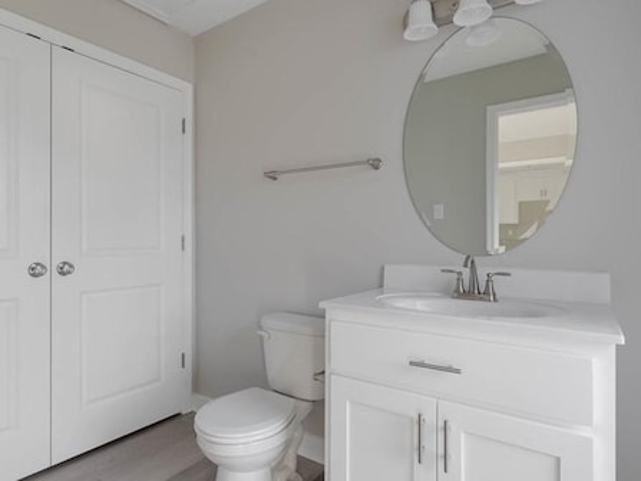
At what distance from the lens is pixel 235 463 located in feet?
4.42

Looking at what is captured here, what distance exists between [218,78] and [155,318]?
1410 mm

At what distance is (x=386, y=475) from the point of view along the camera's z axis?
118 cm

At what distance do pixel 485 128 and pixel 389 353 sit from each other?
92 cm

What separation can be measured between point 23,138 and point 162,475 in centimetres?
160

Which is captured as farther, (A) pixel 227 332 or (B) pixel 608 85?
(A) pixel 227 332

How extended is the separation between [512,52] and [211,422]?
168 centimetres

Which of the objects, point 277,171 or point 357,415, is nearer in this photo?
point 357,415

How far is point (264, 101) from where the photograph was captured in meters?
2.14

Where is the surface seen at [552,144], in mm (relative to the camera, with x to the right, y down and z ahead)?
(774, -318, 1429)

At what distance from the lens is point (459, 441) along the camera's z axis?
107cm

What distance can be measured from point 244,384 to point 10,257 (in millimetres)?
1266

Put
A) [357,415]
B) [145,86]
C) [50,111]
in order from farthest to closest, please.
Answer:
[145,86]
[50,111]
[357,415]

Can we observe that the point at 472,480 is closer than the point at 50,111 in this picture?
Yes

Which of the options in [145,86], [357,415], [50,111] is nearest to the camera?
[357,415]

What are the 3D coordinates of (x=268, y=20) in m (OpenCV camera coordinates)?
(-0.27, -1.12, 2.14)

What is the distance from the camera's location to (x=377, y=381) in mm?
1206

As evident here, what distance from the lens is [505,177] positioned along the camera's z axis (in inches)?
59.7

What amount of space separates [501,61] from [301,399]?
1.51 meters

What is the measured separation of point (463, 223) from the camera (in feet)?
5.18

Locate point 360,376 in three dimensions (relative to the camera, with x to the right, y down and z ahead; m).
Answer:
(0.12, 0.42, 1.24)

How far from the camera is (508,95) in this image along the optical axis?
59.9 inches

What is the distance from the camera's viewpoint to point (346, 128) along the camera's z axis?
1.86 metres
